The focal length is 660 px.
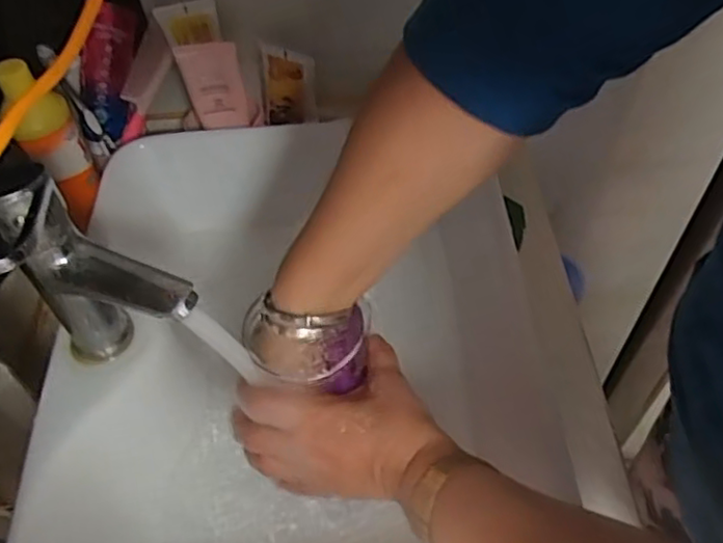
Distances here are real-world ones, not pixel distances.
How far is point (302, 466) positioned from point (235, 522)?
107 millimetres

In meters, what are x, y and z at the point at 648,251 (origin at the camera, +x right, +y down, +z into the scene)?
(0.428, -0.029, 0.984)

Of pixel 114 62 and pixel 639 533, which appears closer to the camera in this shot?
pixel 639 533

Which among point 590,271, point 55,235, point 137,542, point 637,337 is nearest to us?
point 55,235

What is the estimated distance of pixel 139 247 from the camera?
0.587m

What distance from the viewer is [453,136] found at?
1.087 feet

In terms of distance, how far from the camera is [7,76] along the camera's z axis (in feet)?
1.662

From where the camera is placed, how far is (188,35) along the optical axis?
0.623 meters

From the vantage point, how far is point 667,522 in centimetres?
63.6

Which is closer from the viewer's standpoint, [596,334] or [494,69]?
[494,69]

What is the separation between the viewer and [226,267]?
616 millimetres

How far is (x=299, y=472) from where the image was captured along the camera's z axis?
0.428 meters

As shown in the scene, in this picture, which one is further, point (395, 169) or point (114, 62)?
point (114, 62)

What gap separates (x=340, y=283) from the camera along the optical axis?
0.401 metres

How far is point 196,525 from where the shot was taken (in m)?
0.486

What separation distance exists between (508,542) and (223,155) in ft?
1.402

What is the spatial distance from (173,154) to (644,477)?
21.69 inches

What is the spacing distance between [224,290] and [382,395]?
0.797 feet

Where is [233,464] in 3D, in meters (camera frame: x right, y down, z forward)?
(-0.101, 0.152, 0.521)

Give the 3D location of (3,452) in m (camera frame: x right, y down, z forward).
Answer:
(-0.238, 0.120, 0.444)

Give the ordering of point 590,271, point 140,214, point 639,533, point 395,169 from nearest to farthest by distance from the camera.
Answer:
point 639,533, point 395,169, point 140,214, point 590,271

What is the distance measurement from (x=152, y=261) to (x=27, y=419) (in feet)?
0.590

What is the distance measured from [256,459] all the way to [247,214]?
0.875 ft
